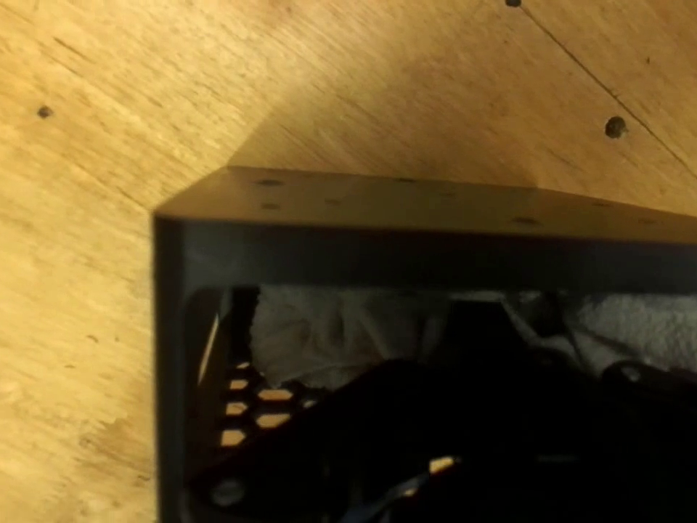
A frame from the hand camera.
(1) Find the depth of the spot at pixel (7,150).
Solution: 197mm
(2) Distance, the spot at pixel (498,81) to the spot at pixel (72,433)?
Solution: 224mm
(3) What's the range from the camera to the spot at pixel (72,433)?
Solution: 224mm
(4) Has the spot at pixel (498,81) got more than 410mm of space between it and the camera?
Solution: no
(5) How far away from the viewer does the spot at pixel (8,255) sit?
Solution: 205mm
